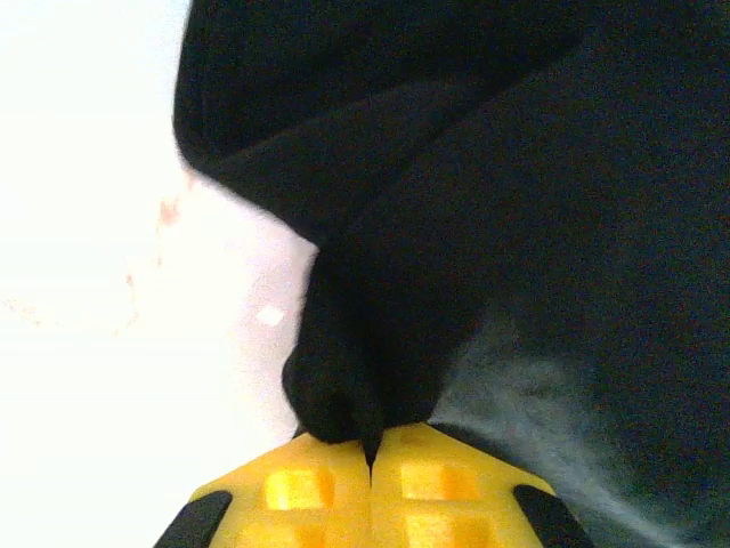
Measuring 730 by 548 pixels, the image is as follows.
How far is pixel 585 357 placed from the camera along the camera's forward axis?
135mm

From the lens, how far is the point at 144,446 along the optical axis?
152 mm

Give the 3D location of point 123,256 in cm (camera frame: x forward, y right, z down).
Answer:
(12.8, -7.0, -0.5)

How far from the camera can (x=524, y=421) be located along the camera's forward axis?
144 mm

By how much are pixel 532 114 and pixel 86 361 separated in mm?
150

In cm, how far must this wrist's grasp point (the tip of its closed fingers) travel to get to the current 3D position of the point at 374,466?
2.4

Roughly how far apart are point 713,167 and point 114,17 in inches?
6.14

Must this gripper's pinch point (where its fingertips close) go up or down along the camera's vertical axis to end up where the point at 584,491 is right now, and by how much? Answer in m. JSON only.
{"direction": "down", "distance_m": 0.041}

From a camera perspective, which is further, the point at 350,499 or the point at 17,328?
the point at 17,328

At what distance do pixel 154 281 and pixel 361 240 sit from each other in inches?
2.43

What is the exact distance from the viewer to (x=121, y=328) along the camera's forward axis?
0.14m

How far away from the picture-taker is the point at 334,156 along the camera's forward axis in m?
0.12

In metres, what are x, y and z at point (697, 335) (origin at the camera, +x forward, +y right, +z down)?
(0.134, 0.100, 0.019)

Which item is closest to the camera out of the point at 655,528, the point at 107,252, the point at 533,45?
the point at 533,45

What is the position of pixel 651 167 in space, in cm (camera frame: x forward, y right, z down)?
(11.7, 7.5, -2.8)

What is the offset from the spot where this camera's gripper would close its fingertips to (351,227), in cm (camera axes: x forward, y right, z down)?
(3.2, -0.5, -4.8)

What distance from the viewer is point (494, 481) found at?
65 mm

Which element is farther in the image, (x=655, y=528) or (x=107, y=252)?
(x=655, y=528)

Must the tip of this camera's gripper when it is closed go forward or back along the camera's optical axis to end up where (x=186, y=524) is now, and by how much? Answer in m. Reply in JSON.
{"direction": "back", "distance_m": 0.038}

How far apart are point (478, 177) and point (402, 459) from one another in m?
0.08

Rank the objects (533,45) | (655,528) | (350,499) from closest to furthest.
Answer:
1. (350,499)
2. (533,45)
3. (655,528)

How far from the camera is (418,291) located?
129 millimetres

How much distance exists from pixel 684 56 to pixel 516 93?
0.04 m

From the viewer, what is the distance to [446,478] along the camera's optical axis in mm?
72

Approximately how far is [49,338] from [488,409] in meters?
0.14

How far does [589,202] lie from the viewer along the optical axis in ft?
0.40

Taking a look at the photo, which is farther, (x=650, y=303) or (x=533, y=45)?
(x=650, y=303)
